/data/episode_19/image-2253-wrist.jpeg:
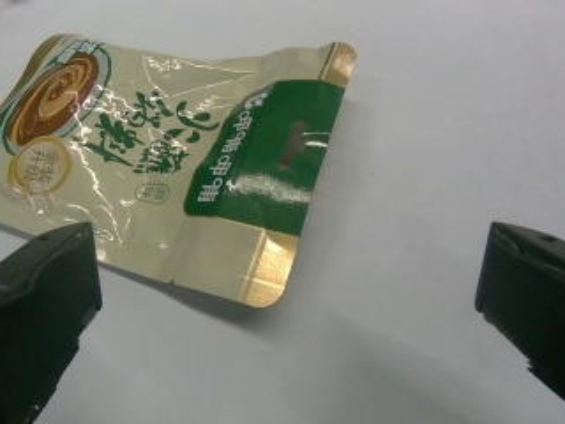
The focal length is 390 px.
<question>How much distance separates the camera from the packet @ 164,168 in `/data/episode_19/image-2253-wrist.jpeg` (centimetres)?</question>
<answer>16.5 centimeters</answer>
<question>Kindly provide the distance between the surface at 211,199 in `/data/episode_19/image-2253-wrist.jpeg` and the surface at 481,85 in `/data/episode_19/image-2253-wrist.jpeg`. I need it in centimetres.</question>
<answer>14.8 centimeters</answer>
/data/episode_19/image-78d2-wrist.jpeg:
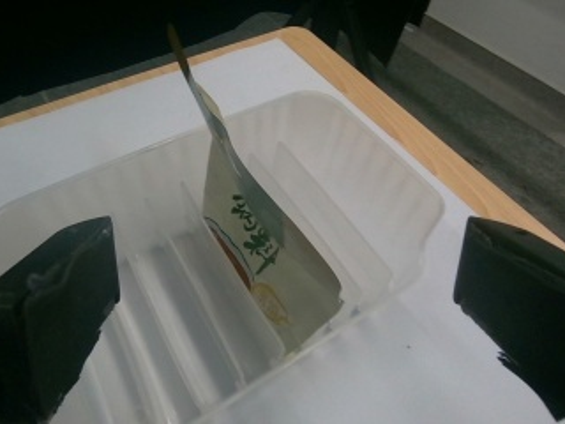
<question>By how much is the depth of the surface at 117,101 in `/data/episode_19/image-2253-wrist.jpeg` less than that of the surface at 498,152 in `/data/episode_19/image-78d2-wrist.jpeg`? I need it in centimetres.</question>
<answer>115.4 centimeters</answer>
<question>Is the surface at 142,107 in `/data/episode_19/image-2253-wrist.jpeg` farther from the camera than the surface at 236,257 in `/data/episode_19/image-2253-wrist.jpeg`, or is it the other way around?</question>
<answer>The surface at 142,107 in `/data/episode_19/image-2253-wrist.jpeg`</answer>
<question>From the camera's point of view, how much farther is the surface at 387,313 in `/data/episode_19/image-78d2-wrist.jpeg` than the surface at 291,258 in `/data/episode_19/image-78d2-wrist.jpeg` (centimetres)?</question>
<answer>9.4 centimeters</answer>
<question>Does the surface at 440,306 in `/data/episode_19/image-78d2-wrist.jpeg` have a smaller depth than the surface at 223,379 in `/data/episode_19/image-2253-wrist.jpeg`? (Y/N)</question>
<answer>N</answer>
